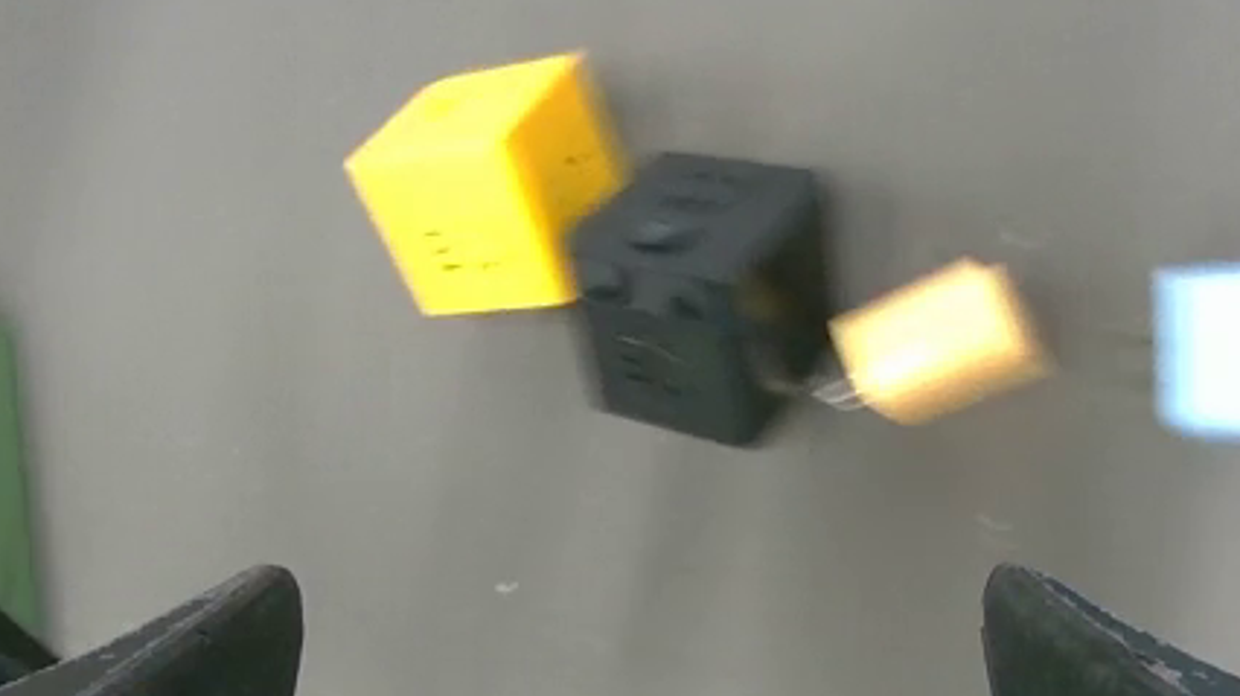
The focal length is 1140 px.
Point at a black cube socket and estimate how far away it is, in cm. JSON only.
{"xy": [705, 286], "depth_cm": 29.3}
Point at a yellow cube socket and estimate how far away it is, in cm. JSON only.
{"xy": [478, 179], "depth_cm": 33.9}
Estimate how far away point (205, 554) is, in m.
0.47
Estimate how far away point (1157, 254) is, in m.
0.32
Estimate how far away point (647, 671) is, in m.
0.37
